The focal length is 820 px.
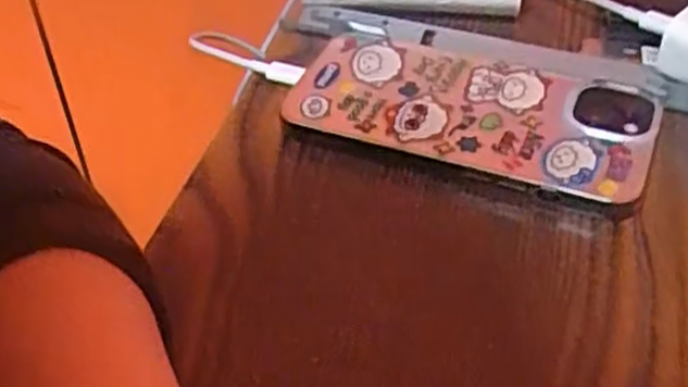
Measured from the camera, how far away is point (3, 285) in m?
0.20

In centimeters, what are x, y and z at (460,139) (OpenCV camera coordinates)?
(4.4, -2.0, 31.2)

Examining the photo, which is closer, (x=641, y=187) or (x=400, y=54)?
(x=641, y=187)

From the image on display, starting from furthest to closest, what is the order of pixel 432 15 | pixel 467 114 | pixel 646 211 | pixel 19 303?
1. pixel 432 15
2. pixel 467 114
3. pixel 646 211
4. pixel 19 303

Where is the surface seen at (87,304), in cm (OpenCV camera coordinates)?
(-6.4, 2.8, 20.4)

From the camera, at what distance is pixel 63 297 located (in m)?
0.20

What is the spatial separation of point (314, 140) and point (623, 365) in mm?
143

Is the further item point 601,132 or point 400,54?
point 400,54

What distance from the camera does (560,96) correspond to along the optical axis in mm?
328

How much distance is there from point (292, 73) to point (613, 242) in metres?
0.15

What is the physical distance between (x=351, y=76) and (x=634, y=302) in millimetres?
147

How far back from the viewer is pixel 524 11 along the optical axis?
0.38 meters

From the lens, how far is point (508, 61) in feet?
1.13

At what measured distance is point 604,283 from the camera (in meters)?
0.28

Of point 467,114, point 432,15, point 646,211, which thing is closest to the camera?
point 646,211

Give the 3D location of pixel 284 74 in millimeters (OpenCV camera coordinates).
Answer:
(-25, -51, 353)

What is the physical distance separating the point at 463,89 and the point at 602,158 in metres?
0.06

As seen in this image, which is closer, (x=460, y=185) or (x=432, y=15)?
(x=460, y=185)

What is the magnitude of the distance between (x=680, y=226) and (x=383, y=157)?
0.11 meters

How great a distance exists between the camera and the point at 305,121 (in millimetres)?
327

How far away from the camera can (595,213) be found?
292 millimetres

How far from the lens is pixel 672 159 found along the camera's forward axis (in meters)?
0.31
